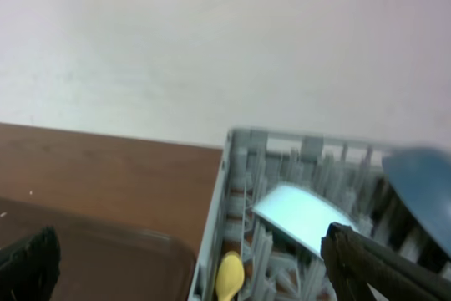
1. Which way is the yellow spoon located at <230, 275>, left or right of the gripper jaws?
Right.
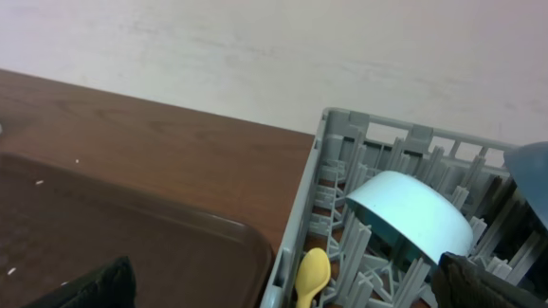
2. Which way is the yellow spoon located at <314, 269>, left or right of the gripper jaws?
Right.
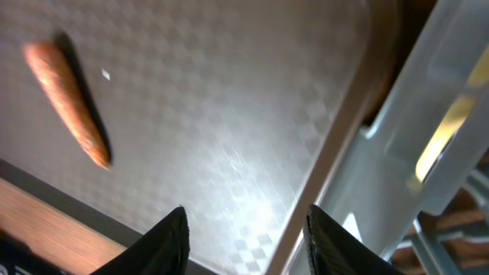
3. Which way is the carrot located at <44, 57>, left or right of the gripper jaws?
Left.
